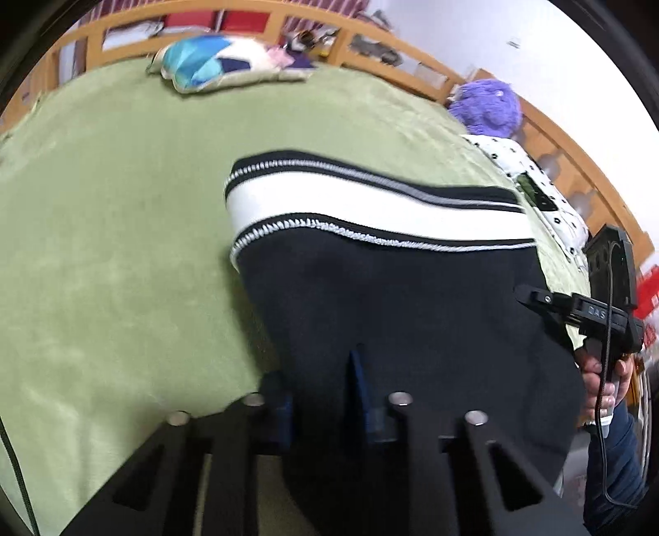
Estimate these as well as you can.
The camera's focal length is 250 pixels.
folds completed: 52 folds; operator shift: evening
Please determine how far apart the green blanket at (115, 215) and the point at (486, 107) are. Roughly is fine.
1391 mm
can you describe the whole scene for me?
a bed with a wooden frame is covered in a pale green sheet, and a black cloth with a white band lies on it. there are pillows and a fuzzy purple item near the far edge. dark gripper jaws reach in from the bottom, and a hand holds another black device on the right.
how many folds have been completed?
52 folds
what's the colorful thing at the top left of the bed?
it's a pillow with a multicolored pattern.
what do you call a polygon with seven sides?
a seven-sided polygon is called a heptagon.
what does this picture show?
a black piece of fabric with a white stripe is lying on a green-covered bed, with gripper parts in view at the bottom and right.
